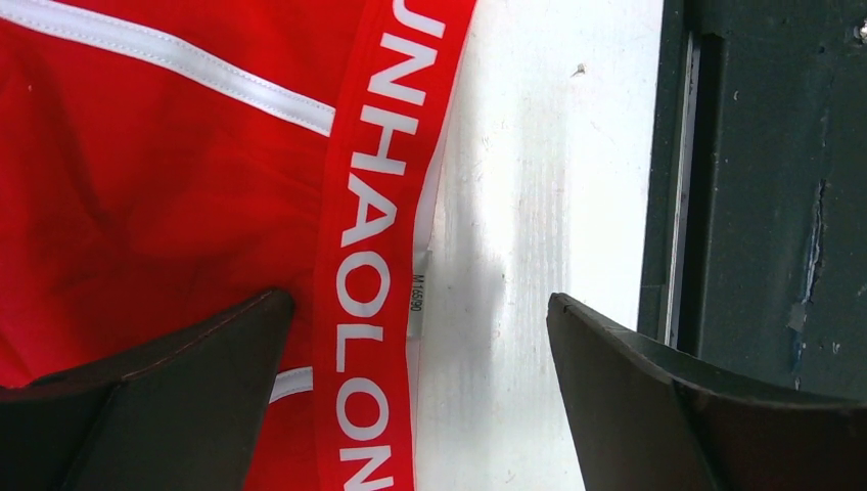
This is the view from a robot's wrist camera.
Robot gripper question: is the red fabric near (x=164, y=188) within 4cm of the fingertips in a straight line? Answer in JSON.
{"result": false}

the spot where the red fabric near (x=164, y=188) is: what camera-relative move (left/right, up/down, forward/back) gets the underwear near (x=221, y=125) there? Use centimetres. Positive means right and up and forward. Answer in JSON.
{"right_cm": -1.6, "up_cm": -2.0, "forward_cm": -0.3}

